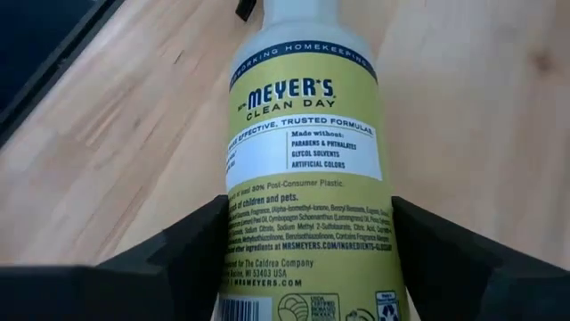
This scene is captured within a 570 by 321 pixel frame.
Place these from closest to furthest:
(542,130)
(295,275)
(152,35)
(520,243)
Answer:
(295,275), (520,243), (542,130), (152,35)

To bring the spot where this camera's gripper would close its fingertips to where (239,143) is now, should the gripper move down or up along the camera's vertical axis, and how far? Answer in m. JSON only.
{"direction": "up", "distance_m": 0.024}

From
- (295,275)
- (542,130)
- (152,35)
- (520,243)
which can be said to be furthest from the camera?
(152,35)

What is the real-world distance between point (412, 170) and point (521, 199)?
0.060m

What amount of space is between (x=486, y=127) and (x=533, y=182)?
1.52 inches

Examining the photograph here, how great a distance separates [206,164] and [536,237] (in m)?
0.183

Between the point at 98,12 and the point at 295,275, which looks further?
the point at 98,12

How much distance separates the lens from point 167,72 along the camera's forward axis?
19.2 centimetres

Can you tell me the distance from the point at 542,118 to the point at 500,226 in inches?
3.05

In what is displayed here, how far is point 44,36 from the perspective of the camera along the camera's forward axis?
0.666 feet

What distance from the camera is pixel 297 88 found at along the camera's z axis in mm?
96

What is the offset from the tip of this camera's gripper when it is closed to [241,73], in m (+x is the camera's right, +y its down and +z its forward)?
(-0.027, -0.051, 0.001)

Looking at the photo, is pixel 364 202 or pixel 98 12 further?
pixel 98 12

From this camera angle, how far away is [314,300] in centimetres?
7.3

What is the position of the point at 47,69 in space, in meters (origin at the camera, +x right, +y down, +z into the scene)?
(-0.160, -0.060, 0.194)

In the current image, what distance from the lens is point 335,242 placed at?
79 mm

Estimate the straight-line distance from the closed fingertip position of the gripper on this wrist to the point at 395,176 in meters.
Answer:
0.076

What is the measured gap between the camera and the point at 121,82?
7.46 inches

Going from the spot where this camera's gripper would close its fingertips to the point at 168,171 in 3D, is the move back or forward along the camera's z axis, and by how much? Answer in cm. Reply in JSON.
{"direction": "forward", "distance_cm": 5.8}

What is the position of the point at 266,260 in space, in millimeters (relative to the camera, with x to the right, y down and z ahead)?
(-5, 28, 79)

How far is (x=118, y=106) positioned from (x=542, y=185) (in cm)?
25.6

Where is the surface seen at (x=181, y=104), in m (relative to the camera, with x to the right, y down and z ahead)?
(-0.065, -0.034, 0.183)

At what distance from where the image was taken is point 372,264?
7.9 cm

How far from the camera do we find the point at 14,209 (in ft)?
0.528

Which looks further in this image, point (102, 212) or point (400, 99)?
point (400, 99)

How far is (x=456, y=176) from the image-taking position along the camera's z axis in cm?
16.3

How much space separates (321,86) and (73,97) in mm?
174
